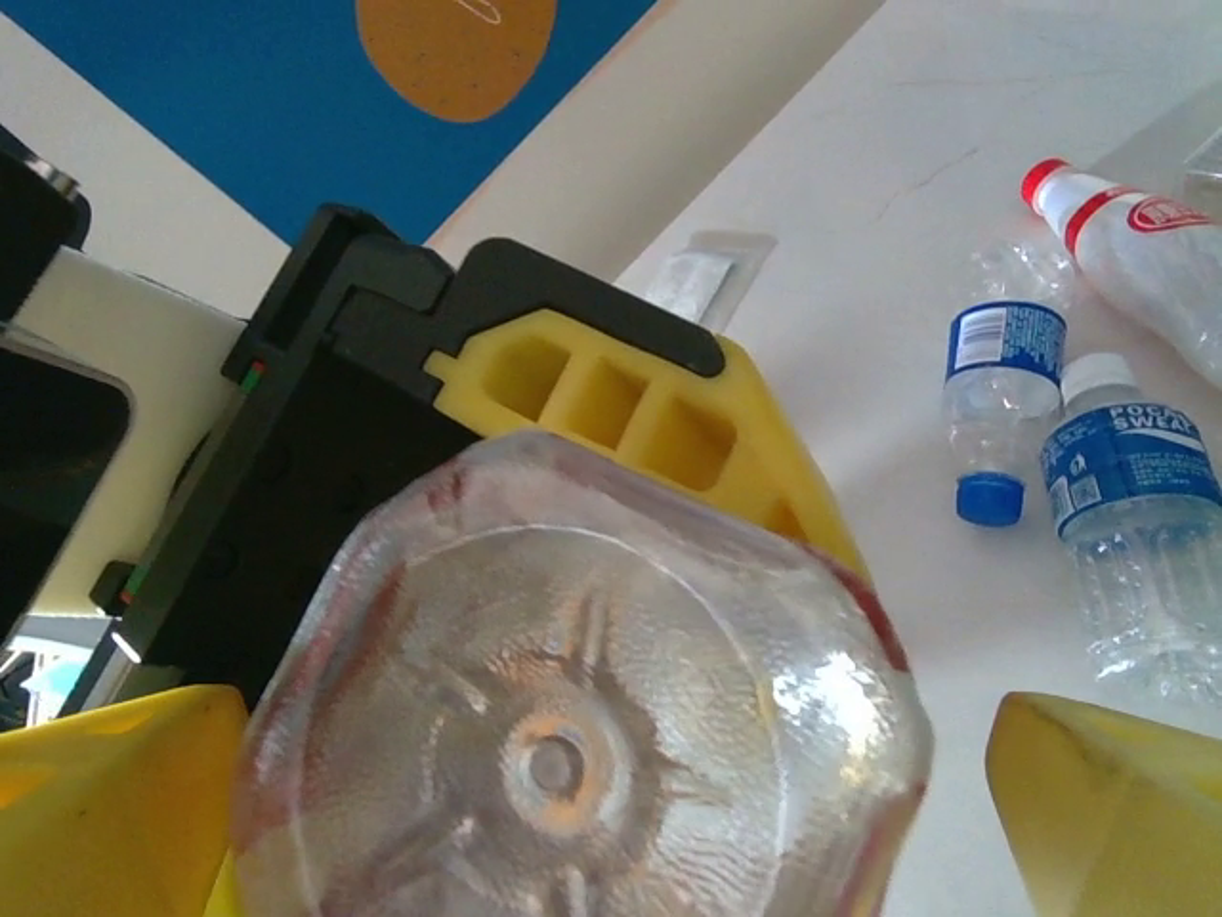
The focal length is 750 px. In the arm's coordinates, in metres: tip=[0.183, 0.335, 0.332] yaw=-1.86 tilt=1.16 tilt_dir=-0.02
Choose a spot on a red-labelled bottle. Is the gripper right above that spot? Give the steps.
Red-labelled bottle: pixel (1142, 247)
Where the gripper would land: (618, 726)
Gap right in the picture ≈ 0.148 m
Gap up in the picture ≈ 0.276 m
Picture right, in the arm's axes = (cos(yaw), sin(yaw)) = (cos(-1.86), sin(-1.86)) = (-0.285, -0.958)
Picture up, in the arm's axes = (-sin(yaw), cos(yaw)) = (0.958, -0.285)
Move = gap right · picture right + gap up · picture up = 0.148 · (-0.285, -0.958) + 0.276 · (0.958, -0.285) = (0.222, -0.220) m
New position = tip + move = (0.183, 0.335) + (0.222, -0.220) = (0.405, 0.115) m
Length of the move = √(0.222² + (-0.220)²) = 0.313 m
Lined up (within 0.02 m)? 0.313 ≥ 0.02, so no
